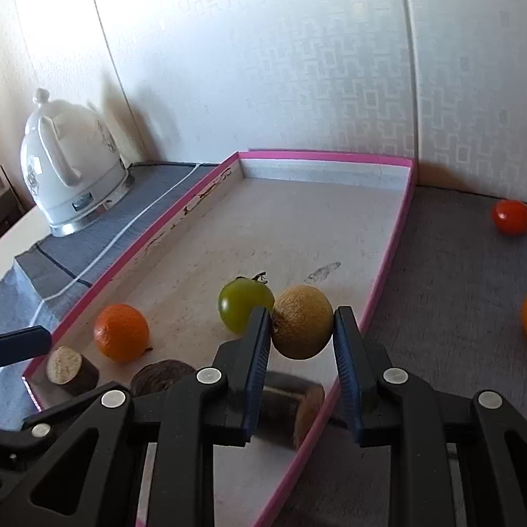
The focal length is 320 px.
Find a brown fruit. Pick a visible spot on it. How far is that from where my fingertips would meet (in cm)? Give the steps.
Where the fingertips would meet: at (303, 318), depth ≈ 12.9 cm
Brown fruit: at (303, 313), depth ≈ 11.0 cm
Forward = object depth − fingertip depth = 11.0 − 12.9 = -1.9 cm
Right of the fingertips ≈ 0.0 cm
Down from the fingertips ≈ -0.7 cm
Distance = √(forward² + right² + down²) = √((-1.9)² + 0.0² + (-0.7)²) = 2.0 cm
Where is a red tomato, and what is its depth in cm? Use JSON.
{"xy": [510, 216], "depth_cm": 19.1}
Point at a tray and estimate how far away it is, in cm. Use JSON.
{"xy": [314, 218], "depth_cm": 26.1}
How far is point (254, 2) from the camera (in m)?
0.223
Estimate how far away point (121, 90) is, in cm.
37.6
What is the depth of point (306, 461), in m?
0.113
